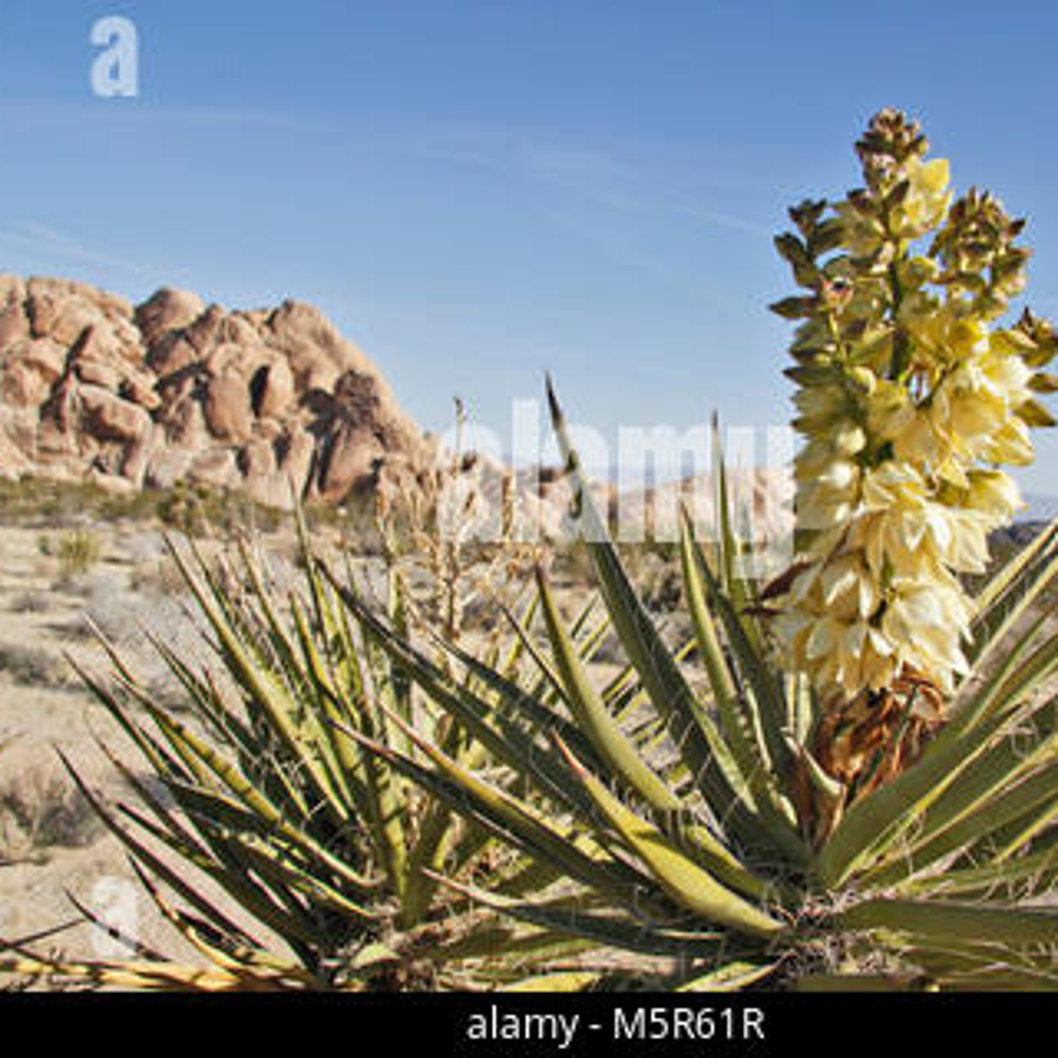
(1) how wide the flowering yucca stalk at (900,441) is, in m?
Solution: Best guess: 0.229 m.
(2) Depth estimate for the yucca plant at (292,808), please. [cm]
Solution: I'd say 157.7 cm.
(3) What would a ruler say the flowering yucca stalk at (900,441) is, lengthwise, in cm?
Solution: It's about 72.5 cm long.
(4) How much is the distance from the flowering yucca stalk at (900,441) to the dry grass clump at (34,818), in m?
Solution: Just about 3.310 m.
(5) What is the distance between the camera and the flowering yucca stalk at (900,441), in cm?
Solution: The depth is 111.9 cm.
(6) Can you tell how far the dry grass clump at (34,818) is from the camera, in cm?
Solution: 347.2 cm.
